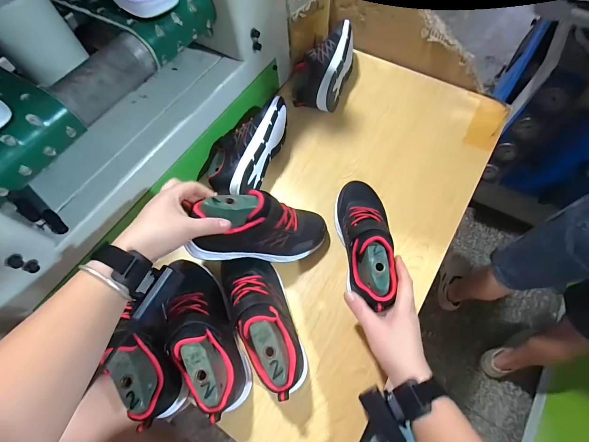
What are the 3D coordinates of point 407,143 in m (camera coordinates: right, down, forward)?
(0.236, -0.162, 0.606)

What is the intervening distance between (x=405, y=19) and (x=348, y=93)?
0.192 meters

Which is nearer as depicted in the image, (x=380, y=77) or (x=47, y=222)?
(x=47, y=222)

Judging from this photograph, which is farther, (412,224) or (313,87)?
(313,87)

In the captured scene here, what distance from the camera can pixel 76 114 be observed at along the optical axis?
0.385m

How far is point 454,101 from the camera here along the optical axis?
2.113 feet

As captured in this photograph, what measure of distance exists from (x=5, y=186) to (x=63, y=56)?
0.226 metres

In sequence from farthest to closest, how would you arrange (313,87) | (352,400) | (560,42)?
(560,42)
(313,87)
(352,400)

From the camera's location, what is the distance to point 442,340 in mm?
1099

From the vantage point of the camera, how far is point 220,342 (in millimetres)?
397

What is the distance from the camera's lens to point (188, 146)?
52.1cm

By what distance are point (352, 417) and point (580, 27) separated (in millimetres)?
1110

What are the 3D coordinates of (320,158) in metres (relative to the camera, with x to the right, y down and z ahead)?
(0.054, -0.129, 0.606)

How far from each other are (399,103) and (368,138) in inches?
4.76

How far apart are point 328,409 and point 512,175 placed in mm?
1071

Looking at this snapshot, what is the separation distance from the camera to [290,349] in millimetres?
387

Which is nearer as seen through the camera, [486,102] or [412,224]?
[412,224]

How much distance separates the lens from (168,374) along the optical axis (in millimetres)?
390

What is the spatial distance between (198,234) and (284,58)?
18.67 inches

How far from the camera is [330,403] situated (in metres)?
0.416

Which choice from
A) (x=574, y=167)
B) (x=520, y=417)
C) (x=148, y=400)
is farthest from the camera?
(x=520, y=417)

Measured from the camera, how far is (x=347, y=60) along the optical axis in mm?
650

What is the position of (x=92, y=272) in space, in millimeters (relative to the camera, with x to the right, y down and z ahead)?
(-205, 53, 296)
